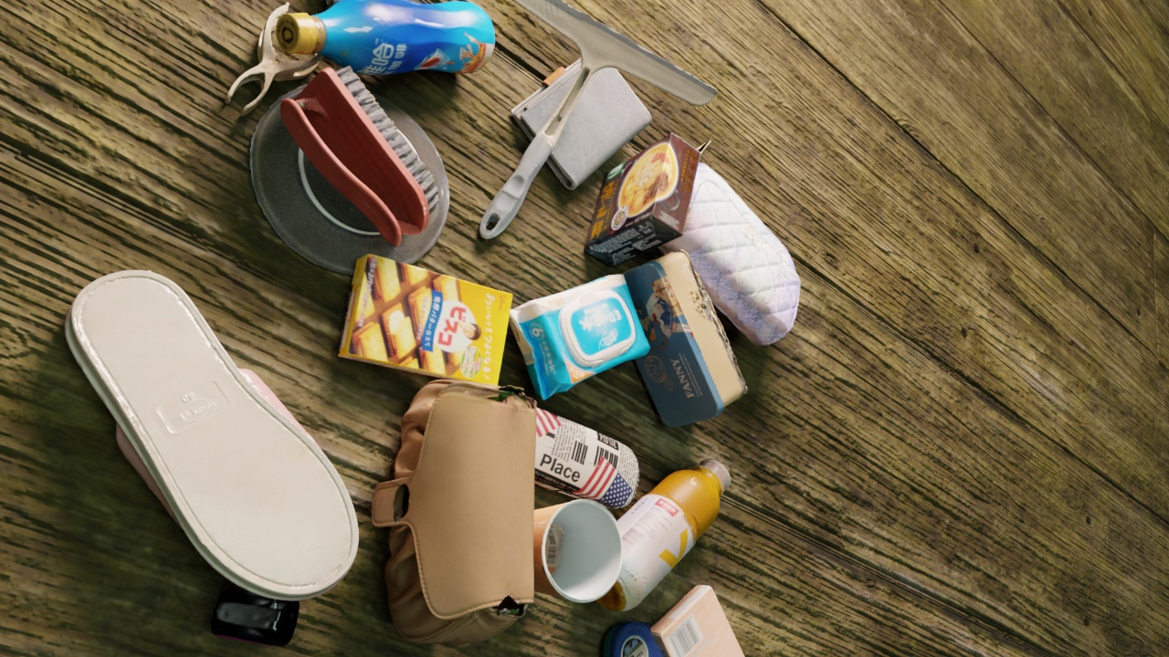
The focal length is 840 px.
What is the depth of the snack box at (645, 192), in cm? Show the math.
Edge pixels: (660, 139), (627, 260)
Physical span ≈ 12.9 cm
Span in the image = √((660 - 627)² + (260 - 139)²) = 125 px
Distance = focal length · physical span / span in the image = 840 · 12.9 / 125 = 86.7 cm
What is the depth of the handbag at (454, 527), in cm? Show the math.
Edge pixels: (454, 380), (450, 644)
Physical span ≈ 20.5 cm
Span in the image = √((454 - 450)² + (644 - 380)²) = 264 px
Distance = focal length · physical span / span in the image = 840 · 20.5 / 264 = 65.2 cm
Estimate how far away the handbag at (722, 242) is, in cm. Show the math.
Edge pixels: (700, 162), (771, 343)
Physical span ≈ 21.7 cm
Span in the image = √((771 - 700)² + (343 - 162)²) = 194 px
Distance = focal length · physical span / span in the image = 840 · 21.7 / 194 = 94.0 cm
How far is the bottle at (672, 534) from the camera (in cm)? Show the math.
Edge pixels: (725, 466), (597, 601)
Physical span ≈ 18.1 cm
Span in the image = √((725 - 597)² + (601 - 466)²) = 186 px
Distance = focal length · physical span / span in the image = 840 · 18.1 / 186 = 81.7 cm
